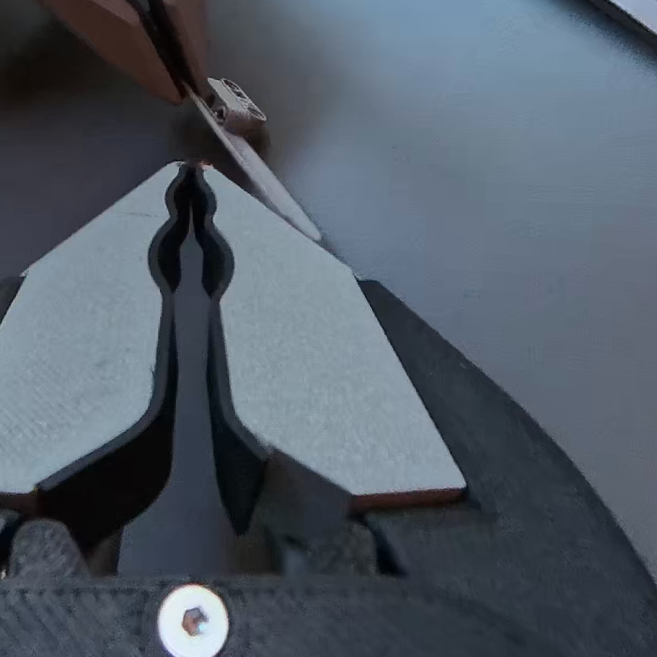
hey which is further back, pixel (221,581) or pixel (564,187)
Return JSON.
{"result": "pixel (564,187)"}
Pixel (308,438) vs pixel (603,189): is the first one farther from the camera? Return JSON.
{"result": false}
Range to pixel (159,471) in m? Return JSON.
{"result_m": 0.077}
